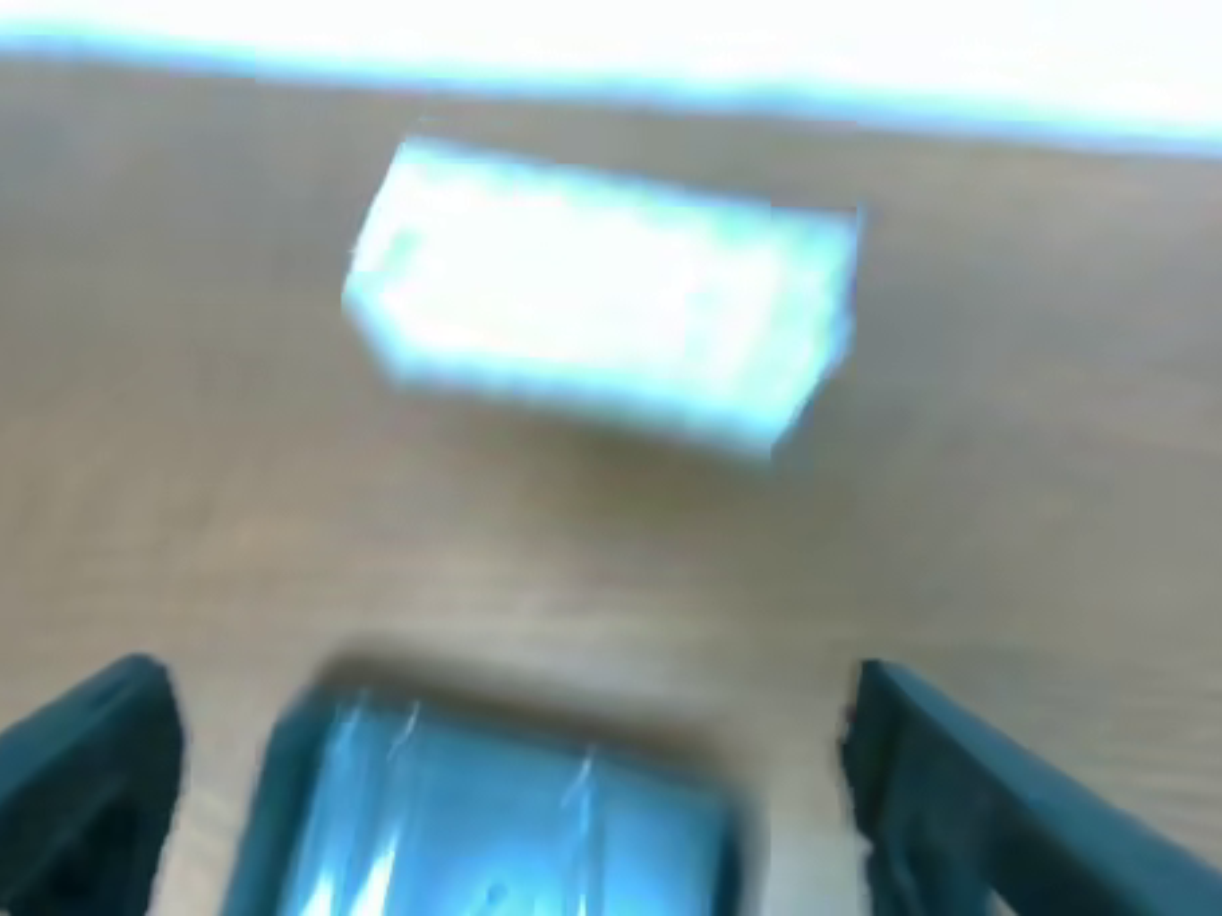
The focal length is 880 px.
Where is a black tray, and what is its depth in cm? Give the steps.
Location: (490, 796)
Edge pixels: (253, 800), (737, 800)
Span in the image = 737 − 253 = 484 px
Actual span ≈ 19.1 cm
Distance = focal length × actual span ÷ span in the image = 880 × 19.1 ÷ 484 = 34.7 cm
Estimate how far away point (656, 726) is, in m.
0.352
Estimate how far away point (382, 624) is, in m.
0.378
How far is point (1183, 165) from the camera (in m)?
0.397
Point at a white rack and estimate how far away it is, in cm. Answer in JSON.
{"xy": [594, 283], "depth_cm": 31.8}
